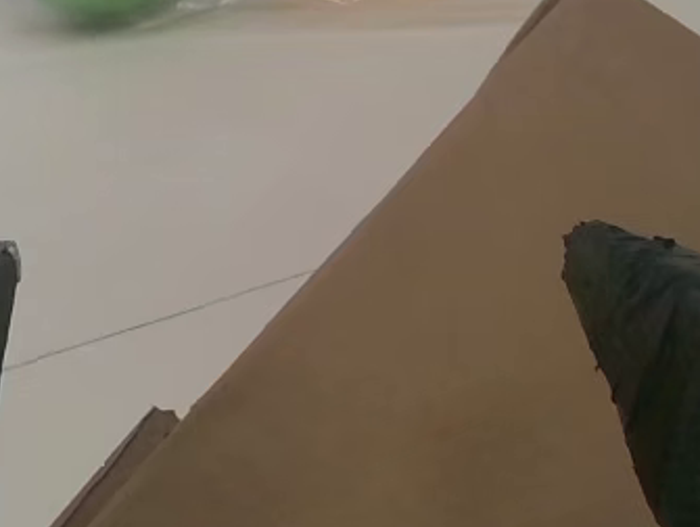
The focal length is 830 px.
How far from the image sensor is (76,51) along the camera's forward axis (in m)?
0.38

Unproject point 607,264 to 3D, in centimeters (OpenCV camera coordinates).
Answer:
(2.9, 0.0, 9.8)

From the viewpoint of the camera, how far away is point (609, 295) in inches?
3.82

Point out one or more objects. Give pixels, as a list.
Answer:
- paper bag (467, 448)

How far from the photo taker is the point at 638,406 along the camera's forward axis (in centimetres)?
9.2

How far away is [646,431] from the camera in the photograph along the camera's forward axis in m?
0.09

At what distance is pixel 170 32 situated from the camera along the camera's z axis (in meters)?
0.39

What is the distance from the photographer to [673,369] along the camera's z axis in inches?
3.35

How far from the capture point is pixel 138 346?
0.826 ft

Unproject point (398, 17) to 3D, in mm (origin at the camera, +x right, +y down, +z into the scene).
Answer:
(22, -115, 385)

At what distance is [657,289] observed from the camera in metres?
0.09
